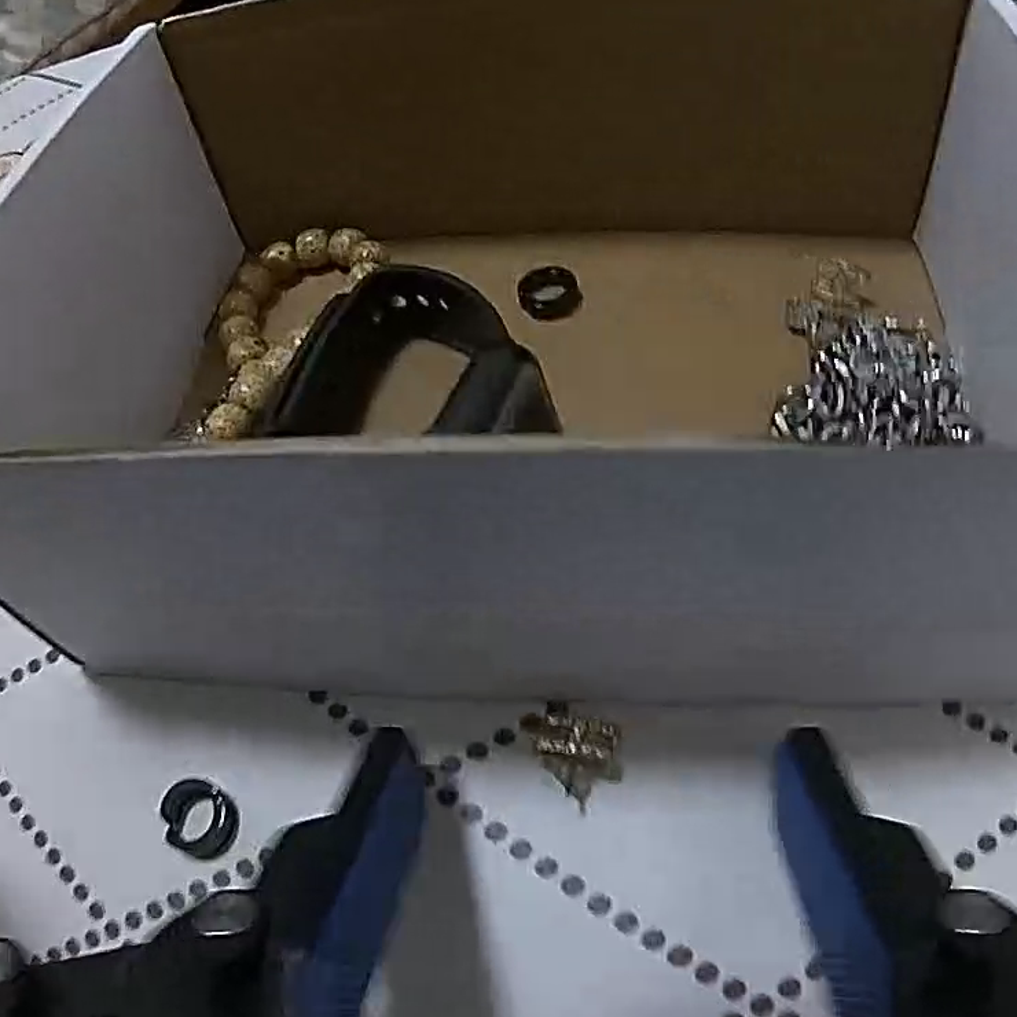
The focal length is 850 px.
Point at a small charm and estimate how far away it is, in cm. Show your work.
Location: (575, 749)
Opposite edges: (546, 705), (611, 781)
Span in pixels = √((611 - 546)² + (781 - 705)²) = 100 px
Actual span ≈ 1.6 cm
Distance = focal length · actual span / span in pixels = 850 · 1.6 / 100 = 13.6 cm
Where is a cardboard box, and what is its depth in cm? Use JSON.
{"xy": [689, 128], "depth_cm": 16.7}
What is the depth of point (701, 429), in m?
0.159
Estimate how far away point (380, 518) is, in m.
0.087
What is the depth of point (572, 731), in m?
0.132
